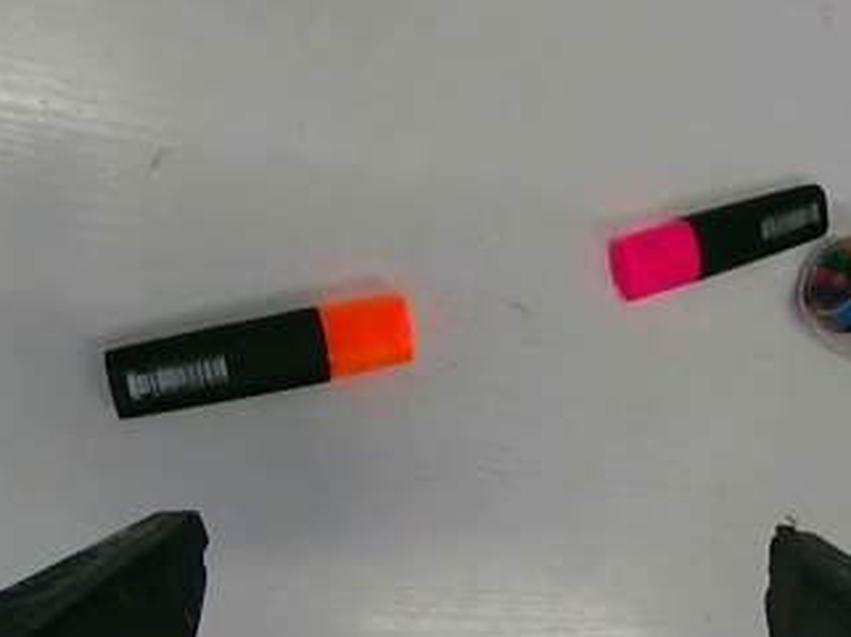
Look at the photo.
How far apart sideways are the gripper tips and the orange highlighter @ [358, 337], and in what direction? Left by 0.053 m
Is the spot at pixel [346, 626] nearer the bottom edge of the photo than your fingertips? Yes
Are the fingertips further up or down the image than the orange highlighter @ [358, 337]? Down
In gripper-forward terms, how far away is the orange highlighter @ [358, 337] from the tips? 0.176 m
